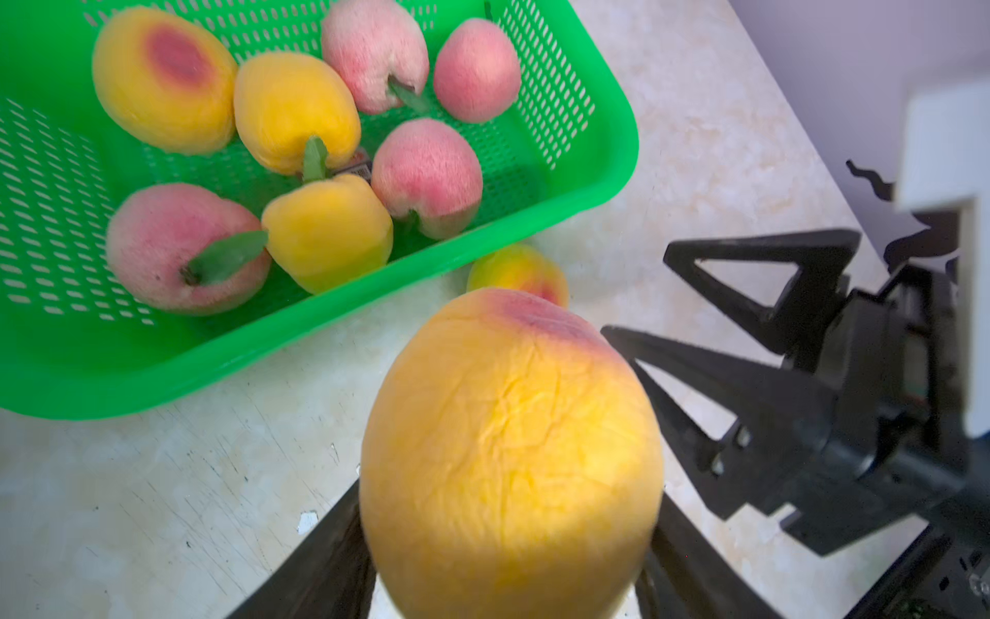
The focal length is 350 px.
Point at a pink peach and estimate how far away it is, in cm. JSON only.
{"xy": [373, 35], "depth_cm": 24.3}
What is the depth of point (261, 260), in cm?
21.1
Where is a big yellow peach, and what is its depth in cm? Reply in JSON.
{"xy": [513, 452], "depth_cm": 6.2}
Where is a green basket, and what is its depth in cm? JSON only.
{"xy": [98, 355], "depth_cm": 16.7}
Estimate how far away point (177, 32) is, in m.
0.205
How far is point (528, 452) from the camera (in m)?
0.062
